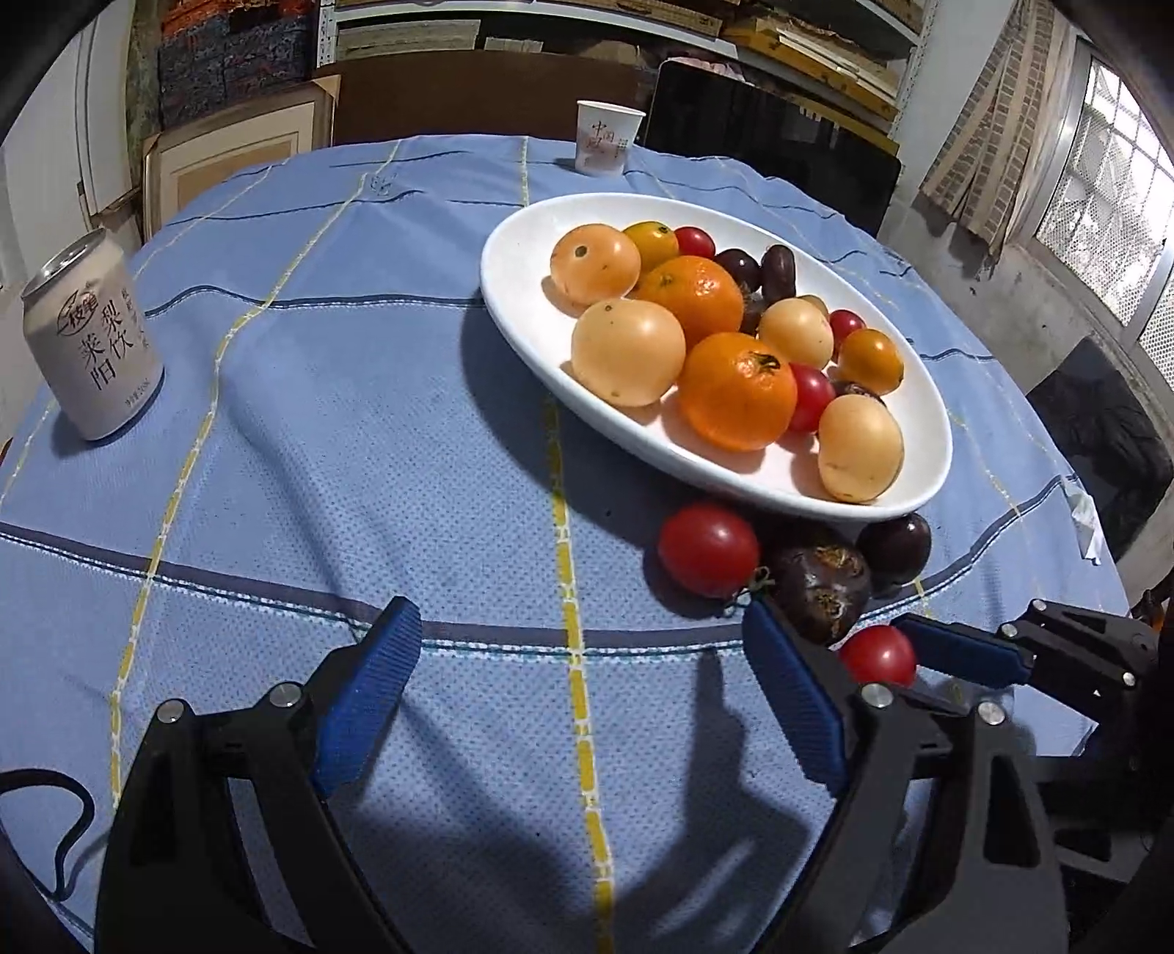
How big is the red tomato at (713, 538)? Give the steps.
Real size ≈ 2.6 cm
Edges: (686, 588), (729, 511)
Size in pixels = √((729 - 686)² + (588 - 511)²) = 88 px
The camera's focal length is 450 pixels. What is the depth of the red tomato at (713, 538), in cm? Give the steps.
Depth = focal length · real size / size in pixels = 450 · 2.6 / 88 = 13.3 cm
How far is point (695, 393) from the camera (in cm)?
15.1
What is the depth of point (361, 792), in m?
0.086
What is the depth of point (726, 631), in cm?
13.4
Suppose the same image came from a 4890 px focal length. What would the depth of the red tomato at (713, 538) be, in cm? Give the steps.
Depth = focal length · real size / size in pixels = 4890 · 2.6 / 88 = 144.5 cm
